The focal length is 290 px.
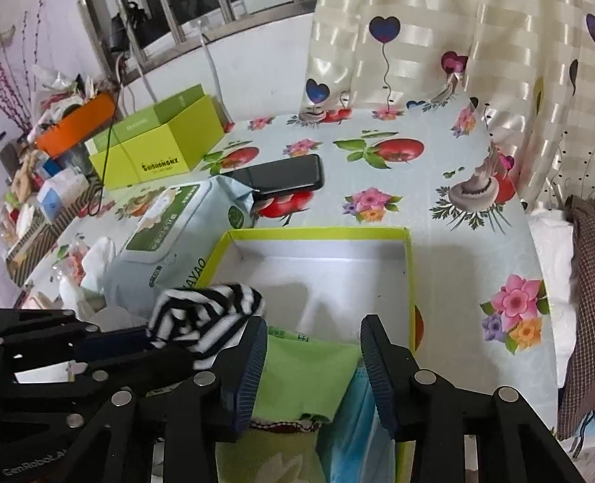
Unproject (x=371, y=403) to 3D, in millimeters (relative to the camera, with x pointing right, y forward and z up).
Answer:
(36, 121, -80)

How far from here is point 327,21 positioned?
13.69 inches

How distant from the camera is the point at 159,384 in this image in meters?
0.107

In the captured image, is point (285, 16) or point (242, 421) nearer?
point (242, 421)

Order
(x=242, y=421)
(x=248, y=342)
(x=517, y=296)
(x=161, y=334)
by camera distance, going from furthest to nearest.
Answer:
1. (x=517, y=296)
2. (x=161, y=334)
3. (x=248, y=342)
4. (x=242, y=421)

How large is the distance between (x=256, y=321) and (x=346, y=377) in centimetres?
5.6

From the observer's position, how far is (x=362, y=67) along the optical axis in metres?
0.376

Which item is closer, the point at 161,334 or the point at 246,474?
the point at 246,474

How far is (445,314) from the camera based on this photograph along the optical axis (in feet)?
0.574

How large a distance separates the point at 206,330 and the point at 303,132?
400mm

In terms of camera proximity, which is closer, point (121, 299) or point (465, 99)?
point (121, 299)

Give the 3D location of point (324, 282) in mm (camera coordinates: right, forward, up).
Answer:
(21, 220, -32)

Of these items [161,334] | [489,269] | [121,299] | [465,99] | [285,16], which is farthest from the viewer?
[285,16]

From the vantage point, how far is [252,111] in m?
0.545

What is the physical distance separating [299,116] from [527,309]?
1.582 feet

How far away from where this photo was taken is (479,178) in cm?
23.5

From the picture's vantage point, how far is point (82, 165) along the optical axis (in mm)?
599

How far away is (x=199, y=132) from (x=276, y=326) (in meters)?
0.412

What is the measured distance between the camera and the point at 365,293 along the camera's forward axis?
0.670 ft

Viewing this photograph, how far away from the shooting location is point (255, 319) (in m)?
0.115

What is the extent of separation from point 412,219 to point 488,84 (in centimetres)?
30.2

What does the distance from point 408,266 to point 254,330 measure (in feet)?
0.375

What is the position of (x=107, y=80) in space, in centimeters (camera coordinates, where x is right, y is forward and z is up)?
(-50.7, 54.2, 42.8)
